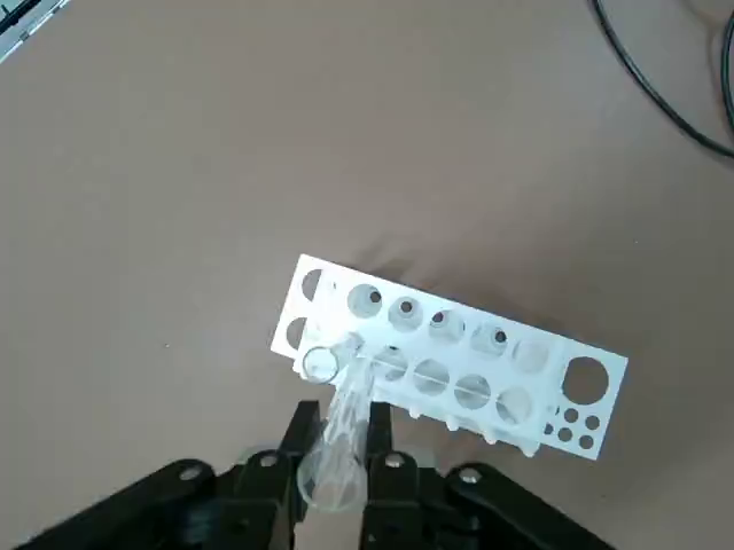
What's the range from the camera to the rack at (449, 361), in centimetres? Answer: 28.8 centimetres.
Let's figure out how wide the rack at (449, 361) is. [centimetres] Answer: 7.8 centimetres, roughly.
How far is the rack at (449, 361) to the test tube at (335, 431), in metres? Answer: Straight line: 0.166 metres.
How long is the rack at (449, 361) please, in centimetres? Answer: It's 22.3 centimetres long.
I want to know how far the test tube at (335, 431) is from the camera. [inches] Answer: It's 5.3 inches away.
